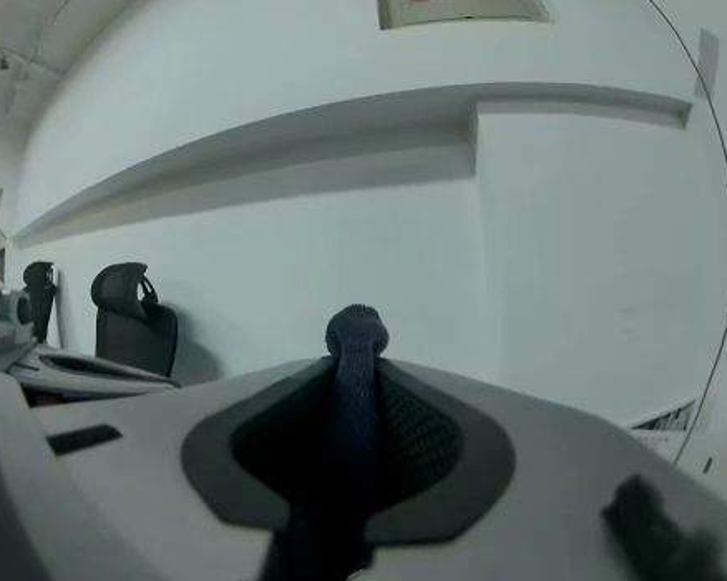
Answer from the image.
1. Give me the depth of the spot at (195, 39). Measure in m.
Close to 0.511m.
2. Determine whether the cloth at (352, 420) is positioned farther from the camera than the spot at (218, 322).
no
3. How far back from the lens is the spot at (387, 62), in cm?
Approximately 39.9cm.
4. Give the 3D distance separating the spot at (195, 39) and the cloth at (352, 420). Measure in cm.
It comes to 119.9cm.
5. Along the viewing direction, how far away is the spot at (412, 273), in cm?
It's about 60.4cm away.
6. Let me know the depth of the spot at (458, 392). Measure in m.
Depth: 0.086m.
